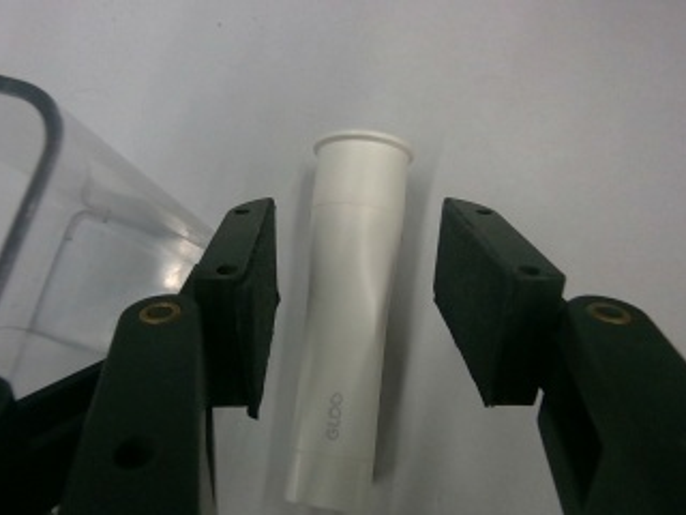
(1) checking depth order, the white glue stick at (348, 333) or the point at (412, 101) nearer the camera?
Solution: The white glue stick at (348, 333) is in front.
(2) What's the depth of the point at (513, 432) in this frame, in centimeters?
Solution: Approximately 12.3 centimeters.
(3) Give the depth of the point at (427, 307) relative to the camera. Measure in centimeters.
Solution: The point at (427, 307) sits about 13.0 centimeters away.
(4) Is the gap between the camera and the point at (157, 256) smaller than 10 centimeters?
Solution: No.
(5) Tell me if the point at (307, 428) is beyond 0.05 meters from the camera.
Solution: Yes.
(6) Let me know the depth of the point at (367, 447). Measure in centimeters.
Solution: 10.6 centimeters from the camera.
